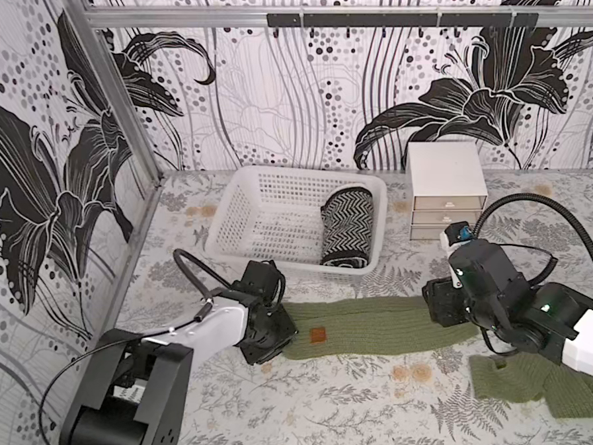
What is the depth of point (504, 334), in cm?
57.2
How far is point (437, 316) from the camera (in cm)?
71.0
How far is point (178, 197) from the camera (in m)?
1.189
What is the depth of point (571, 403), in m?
0.833
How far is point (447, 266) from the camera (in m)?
1.052
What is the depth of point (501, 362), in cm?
88.3
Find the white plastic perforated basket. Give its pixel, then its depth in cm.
(262, 217), 113.3 cm
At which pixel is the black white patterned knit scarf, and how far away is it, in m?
(348, 211), 1.029 m
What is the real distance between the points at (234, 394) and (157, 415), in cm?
44.9
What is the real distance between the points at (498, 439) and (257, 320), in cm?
47.0
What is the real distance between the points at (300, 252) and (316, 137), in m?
0.300
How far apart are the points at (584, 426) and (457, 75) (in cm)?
73.8
